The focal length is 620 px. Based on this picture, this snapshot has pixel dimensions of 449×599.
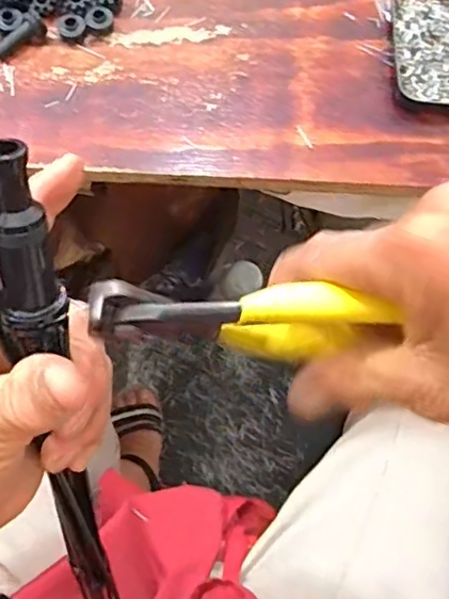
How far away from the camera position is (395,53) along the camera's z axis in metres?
0.42

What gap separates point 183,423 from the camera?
1.04 m

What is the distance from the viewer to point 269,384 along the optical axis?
42.38 inches

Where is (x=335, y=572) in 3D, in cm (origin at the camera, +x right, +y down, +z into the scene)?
(8.3, 20.8, 48.5)

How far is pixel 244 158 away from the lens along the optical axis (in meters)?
0.39

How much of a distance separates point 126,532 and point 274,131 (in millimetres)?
341

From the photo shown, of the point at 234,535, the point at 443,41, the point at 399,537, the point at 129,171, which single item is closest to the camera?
the point at 129,171

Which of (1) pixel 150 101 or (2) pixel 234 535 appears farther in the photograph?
(2) pixel 234 535

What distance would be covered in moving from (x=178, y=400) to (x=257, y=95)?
726 mm

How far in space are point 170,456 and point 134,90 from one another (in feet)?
2.42

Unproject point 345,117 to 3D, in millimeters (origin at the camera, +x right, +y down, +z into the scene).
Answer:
(78, -120, 409)

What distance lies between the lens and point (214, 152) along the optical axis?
1.284 feet

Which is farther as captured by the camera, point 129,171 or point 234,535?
point 234,535

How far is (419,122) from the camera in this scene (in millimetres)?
413

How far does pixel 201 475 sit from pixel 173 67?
2.472 feet

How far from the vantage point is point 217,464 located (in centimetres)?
102.9

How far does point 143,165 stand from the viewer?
0.39 metres

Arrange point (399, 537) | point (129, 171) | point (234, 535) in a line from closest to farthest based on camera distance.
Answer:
point (129, 171) → point (399, 537) → point (234, 535)

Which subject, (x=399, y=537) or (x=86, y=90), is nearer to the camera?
(x=86, y=90)

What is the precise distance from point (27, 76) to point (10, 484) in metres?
0.28

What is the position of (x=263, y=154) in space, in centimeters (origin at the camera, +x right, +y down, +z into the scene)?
(2.4, -9.4, 39.6)

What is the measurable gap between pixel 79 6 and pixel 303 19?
0.15 metres

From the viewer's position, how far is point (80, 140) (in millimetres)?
387
